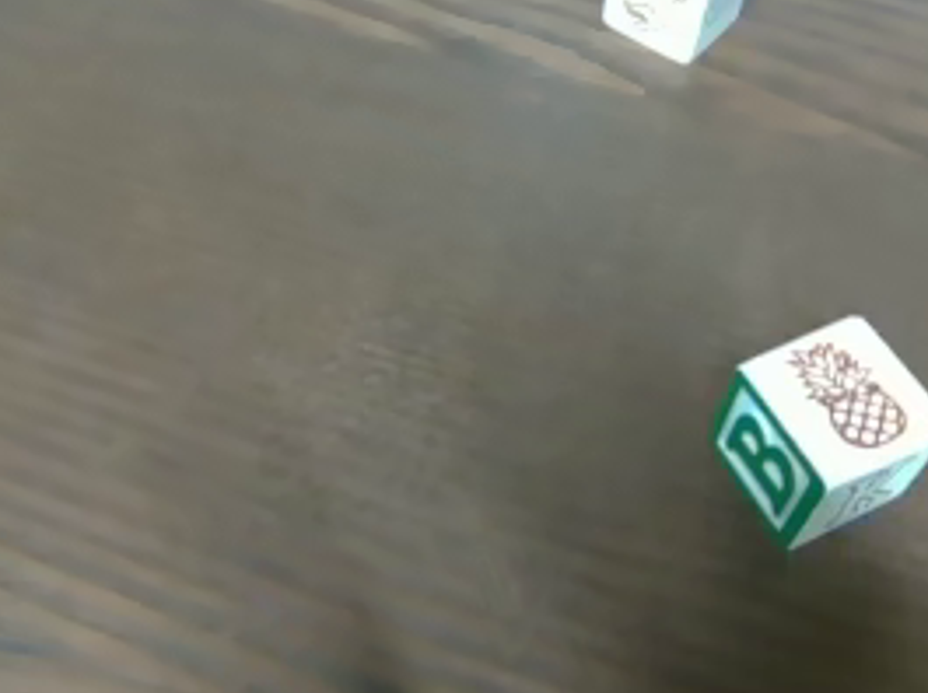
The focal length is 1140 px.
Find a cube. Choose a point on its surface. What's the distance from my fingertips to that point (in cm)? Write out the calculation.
Where the fingertips would meet: at (474, 664), depth ≈ 9.5 cm
Cube: at (831, 435), depth ≈ 21.0 cm
Ahead = object depth - fingertip depth = 21.0 - 9.5 = 11.5 cm
Right of the fingertips ≈ 6.5 cm
Down from the fingertips ≈ -0.2 cm
Straight-line distance = sqrt(ahead^2 + right^2 + down^2) = sqrt(11.5^2 + 6.5^2 + (-0.2)^2) = 13.2 cm
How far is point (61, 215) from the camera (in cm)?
27.0
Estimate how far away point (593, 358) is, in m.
0.25
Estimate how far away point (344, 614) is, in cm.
21.4
